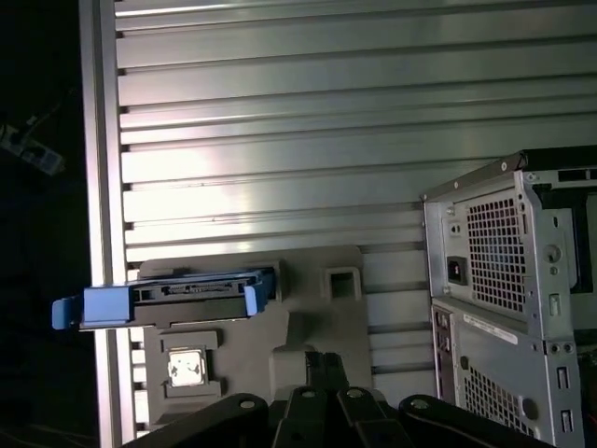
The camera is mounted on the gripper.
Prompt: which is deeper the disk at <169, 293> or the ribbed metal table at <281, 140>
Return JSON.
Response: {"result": "ribbed metal table"}

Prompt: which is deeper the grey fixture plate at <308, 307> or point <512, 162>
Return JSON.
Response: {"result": "grey fixture plate at <308, 307>"}

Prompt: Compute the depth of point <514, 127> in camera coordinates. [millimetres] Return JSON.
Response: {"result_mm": 371}

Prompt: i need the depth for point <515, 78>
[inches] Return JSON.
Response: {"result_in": 14.7}

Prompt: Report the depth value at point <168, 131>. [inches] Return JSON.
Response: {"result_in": 14.7}

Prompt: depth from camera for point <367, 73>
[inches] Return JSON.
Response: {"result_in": 14.7}

